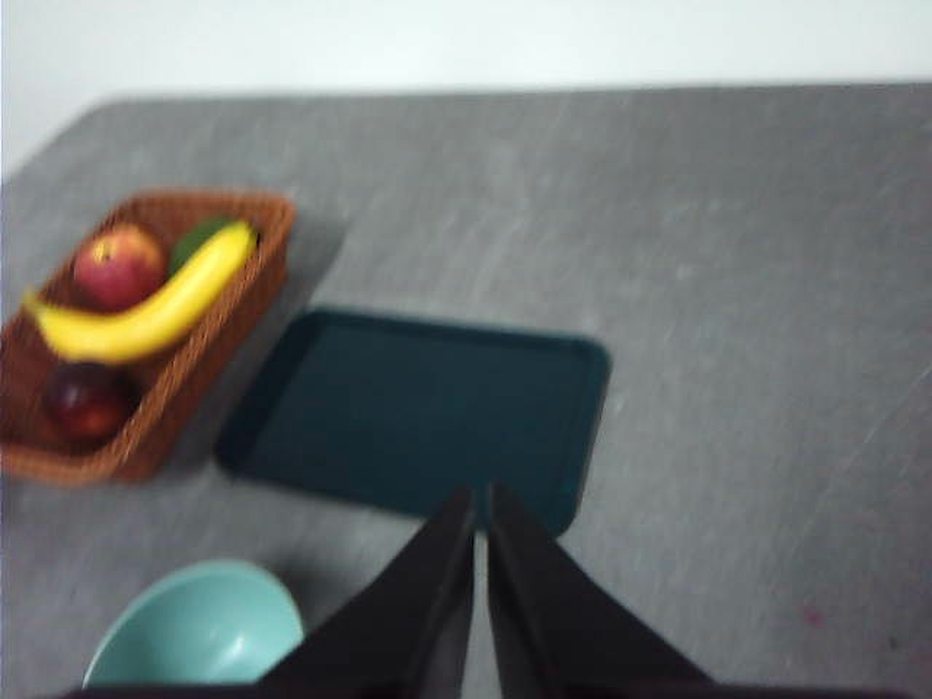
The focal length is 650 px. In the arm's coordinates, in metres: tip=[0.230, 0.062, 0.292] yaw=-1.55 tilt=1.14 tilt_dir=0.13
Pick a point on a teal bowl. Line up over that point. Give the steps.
Teal bowl: at (214, 622)
Where the gripper would land: below the picture
Gap right in the picture ≈ -0.215 m
Gap up in the picture ≈ 0.085 m
Picture right, in the arm's axes = (cos(yaw), sin(yaw)) = (cos(-1.55), sin(-1.55)) = (0.021, -1.000)
Picture up, in the arm's axes = (-sin(yaw), cos(yaw)) = (1.000, 0.021)
Move = gap right · picture right + gap up · picture up = -0.215 · (0.021, -1.000) + 0.085 · (1.000, 0.021) = (0.080, 0.217) m
Goal = tip + move = (0.230, 0.062) + (0.080, 0.217) = (0.310, 0.279) m
Length of the move = √(0.080² + 0.217²) = 0.231 m
Already lined up (within 0.02 m)? 0.231 ≥ 0.02, so no
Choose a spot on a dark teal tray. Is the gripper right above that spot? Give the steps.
Dark teal tray: at (367, 408)
Where the gripper would land: below the picture
Gap right in the picture ≈ -0.141 m
Gap up in the picture ≈ 0.237 m
Picture right, in the arm's axes = (cos(yaw), sin(yaw)) = (cos(-1.55), sin(-1.55)) = (0.021, -1.000)
Picture up, in the arm's axes = (-sin(yaw), cos(yaw)) = (1.000, 0.021)
Move = gap right · picture right + gap up · picture up = -0.141 · (0.021, -1.000) + 0.237 · (1.000, 0.021) = (0.234, 0.146) m
Goal = tip + move = (0.230, 0.062) + (0.234, 0.146) = (0.464, 0.208) m
Length of the move = √(0.234² + 0.146²) = 0.276 m
Lined up (within 0.02 m)? 0.276 ≥ 0.02, so no
